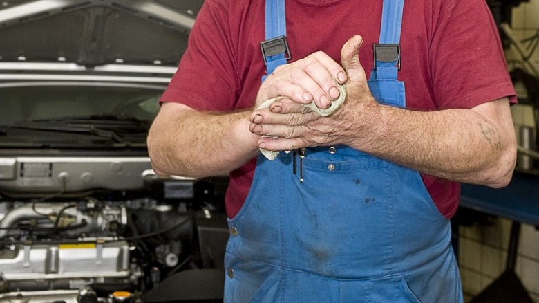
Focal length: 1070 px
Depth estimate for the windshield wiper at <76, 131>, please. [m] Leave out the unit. 3.47
